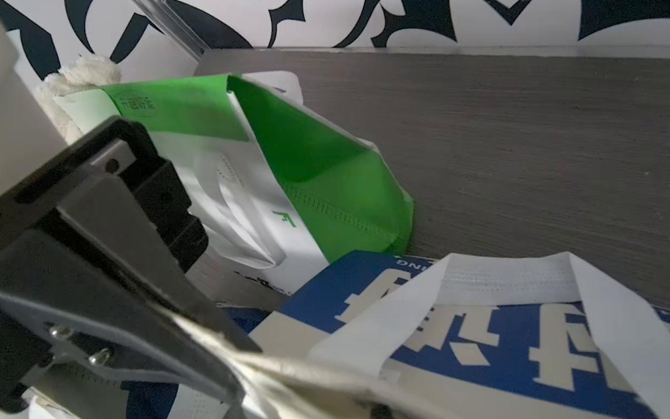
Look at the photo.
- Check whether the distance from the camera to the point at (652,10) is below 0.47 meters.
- yes
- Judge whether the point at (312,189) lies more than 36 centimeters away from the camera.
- no
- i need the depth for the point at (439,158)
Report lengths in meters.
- approximately 0.397 meters
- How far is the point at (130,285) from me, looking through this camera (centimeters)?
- approximately 10.9 centimeters
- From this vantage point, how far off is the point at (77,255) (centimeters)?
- approximately 10.7 centimeters
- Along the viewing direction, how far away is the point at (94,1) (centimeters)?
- approximately 60.7 centimeters
